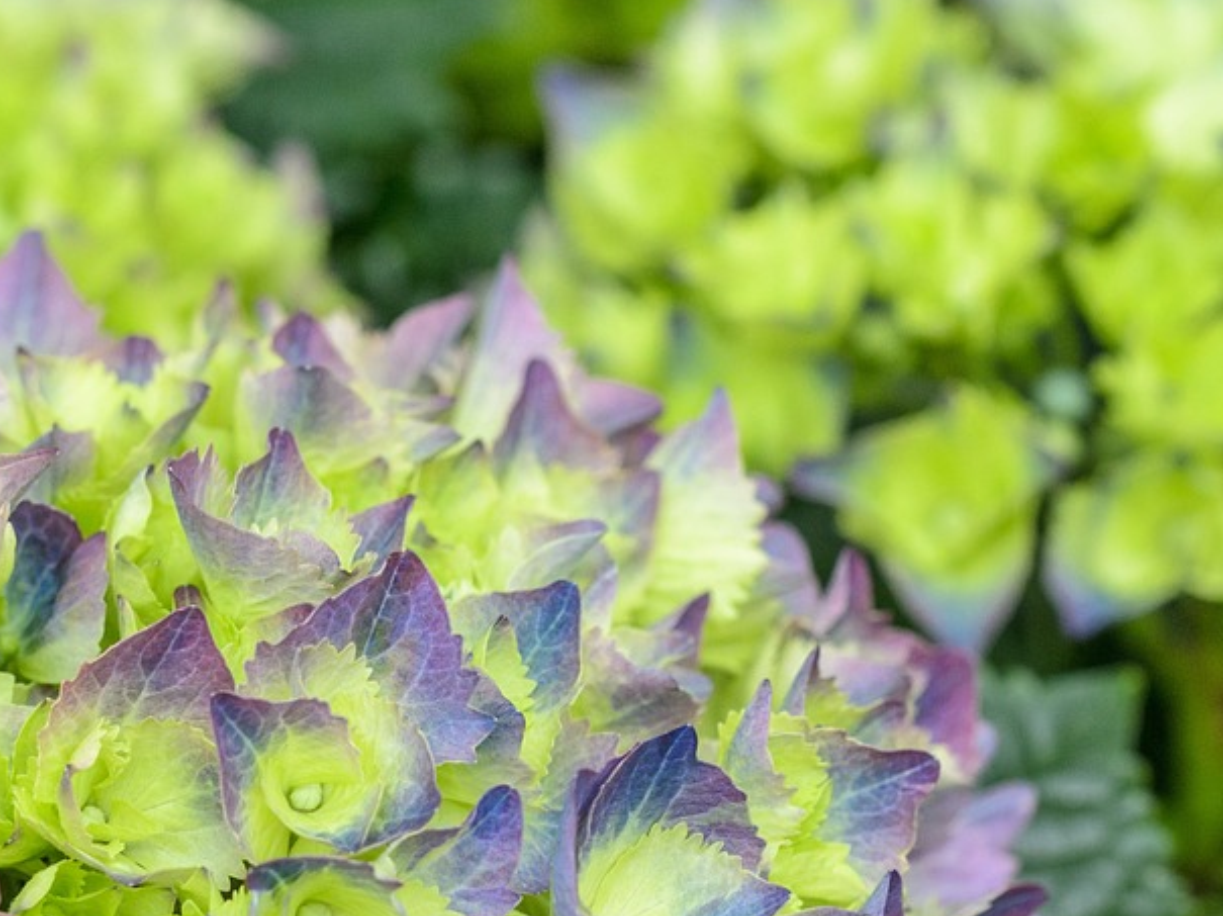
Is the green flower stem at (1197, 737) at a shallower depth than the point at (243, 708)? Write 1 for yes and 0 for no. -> 0
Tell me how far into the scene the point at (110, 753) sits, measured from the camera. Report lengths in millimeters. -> About 319 millimeters from the camera.
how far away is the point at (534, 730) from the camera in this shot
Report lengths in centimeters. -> It's roughly 33.3 centimeters from the lens.
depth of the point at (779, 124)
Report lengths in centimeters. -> Around 49.9 centimeters.
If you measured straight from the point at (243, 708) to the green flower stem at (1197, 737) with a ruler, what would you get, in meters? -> I get 0.235 meters.
